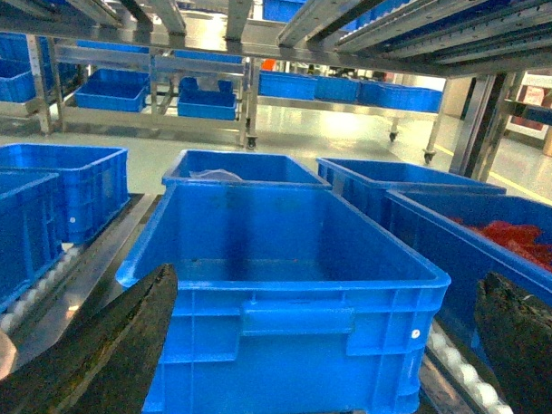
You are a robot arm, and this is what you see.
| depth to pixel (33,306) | 56.6 centimeters |
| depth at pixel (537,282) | 40.6 centimeters |
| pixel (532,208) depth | 80.8 centimeters |
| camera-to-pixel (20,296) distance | 58.3 centimeters |
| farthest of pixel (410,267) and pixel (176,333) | pixel (410,267) |
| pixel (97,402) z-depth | 6.5 centimeters |
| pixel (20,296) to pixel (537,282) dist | 73.4 centimeters |
